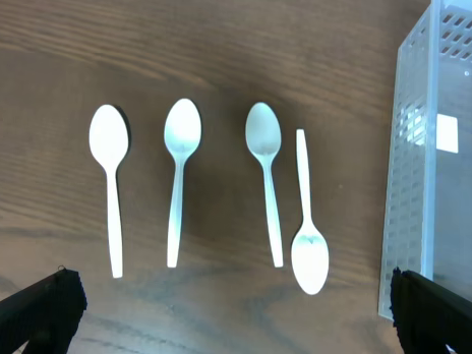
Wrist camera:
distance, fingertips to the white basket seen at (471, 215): 0.36 meters.
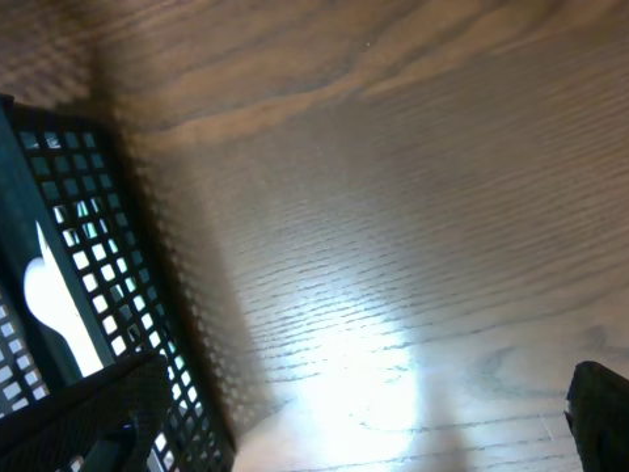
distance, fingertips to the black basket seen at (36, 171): 0.19 meters.
